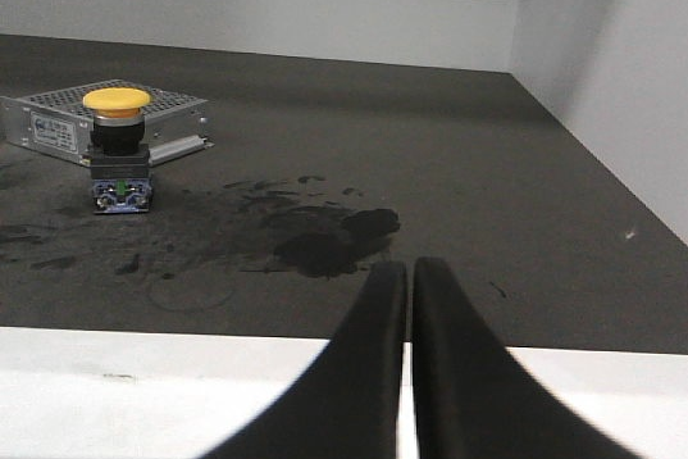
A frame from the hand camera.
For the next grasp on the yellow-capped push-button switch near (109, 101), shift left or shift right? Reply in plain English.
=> To reach the yellow-capped push-button switch near (109, 101), the hand has to go left.
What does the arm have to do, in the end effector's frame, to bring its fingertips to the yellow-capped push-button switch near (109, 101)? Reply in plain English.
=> The fingertips will meet the yellow-capped push-button switch near (109, 101) after a gripper-frame move of 180 mm to the left, 43 mm down and 274 mm forward.
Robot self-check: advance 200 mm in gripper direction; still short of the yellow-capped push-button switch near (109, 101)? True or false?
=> True
